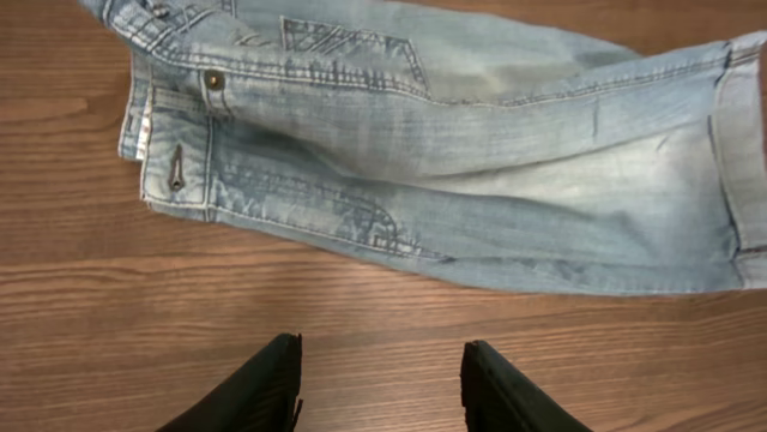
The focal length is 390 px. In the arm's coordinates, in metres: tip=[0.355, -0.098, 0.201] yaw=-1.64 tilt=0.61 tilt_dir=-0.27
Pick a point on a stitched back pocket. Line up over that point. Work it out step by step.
Stitched back pocket: at (381, 53)
Spot straight below the gripper: (346, 298)
Offset right in the image ≈ 0.025 m
Offset up in the image ≈ 0.202 m
Image right, in the arm's axes = (cos(yaw), sin(yaw)) = (cos(-1.64), sin(-1.64)) = (-0.069, -0.998)
Image up, in the arm's axes = (-sin(yaw), cos(yaw)) = (0.998, -0.069)
Move = offset right · image right + offset up · image up = 0.025 · (-0.069, -0.998) + 0.202 · (0.998, -0.069) = (0.200, -0.039) m
Goal = tip + move = (0.355, -0.098) + (0.200, -0.039) = (0.555, -0.137) m
Distance to move = √(0.200² + (-0.039)²) = 0.204 m
Lined up before moving (within 0.02 m)? 0.204 ≥ 0.02, so no
